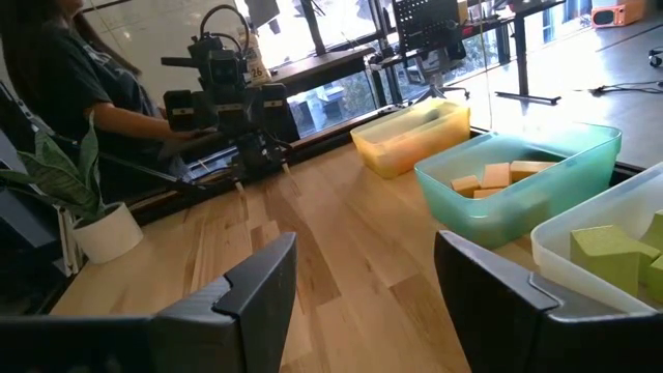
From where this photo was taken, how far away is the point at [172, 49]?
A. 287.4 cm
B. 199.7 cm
A
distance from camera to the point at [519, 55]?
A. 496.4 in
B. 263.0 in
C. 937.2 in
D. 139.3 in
D
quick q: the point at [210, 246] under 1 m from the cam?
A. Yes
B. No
A
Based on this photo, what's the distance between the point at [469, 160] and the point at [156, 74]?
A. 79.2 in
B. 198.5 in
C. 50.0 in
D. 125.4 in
D
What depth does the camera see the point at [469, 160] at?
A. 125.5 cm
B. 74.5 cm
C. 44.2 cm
C
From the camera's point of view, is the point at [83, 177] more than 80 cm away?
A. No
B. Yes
A
